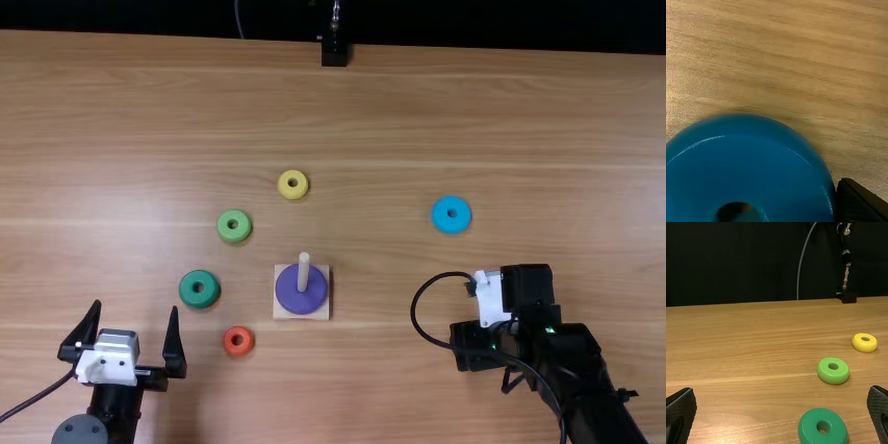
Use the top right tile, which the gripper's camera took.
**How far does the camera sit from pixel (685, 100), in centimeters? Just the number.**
9.9

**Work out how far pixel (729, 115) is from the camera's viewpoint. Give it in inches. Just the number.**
3.6

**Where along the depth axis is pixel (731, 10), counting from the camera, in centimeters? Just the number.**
9.3

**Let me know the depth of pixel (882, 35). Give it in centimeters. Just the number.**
10.0

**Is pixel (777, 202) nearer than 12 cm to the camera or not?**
yes

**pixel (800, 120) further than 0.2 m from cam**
no

